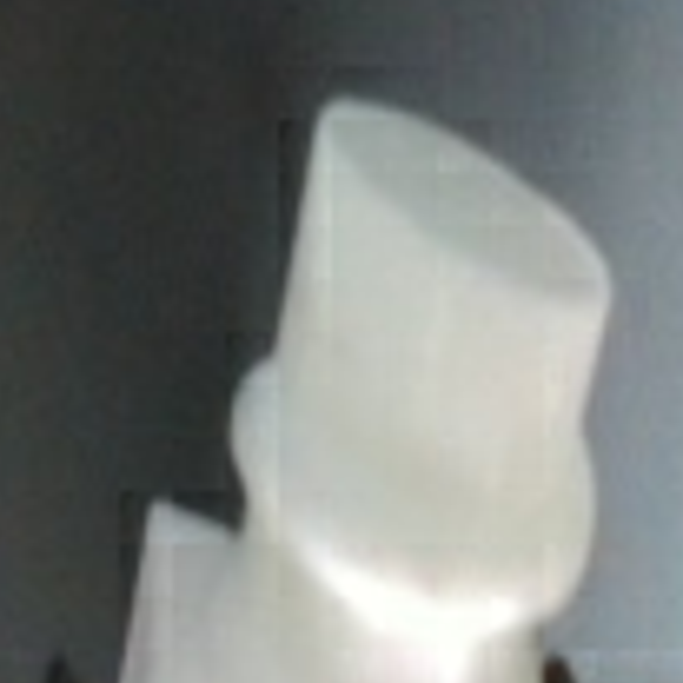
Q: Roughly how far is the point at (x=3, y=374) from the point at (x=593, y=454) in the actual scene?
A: Roughly 6.2 centimetres in a straight line.
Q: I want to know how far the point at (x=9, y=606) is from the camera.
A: I'd estimate 10.9 centimetres.
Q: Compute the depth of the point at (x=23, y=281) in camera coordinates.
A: Roughly 10.2 centimetres from the viewpoint.
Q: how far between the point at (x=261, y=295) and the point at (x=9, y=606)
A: They're about 3.3 centimetres apart.
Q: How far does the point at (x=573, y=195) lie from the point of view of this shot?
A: Estimated at 10.9 centimetres.
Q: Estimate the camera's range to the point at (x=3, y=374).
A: Around 10.4 centimetres.
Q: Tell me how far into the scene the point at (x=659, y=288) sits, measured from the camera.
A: 11.3 centimetres, roughly.
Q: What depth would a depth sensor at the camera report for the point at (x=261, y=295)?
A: It's about 10.6 centimetres away.
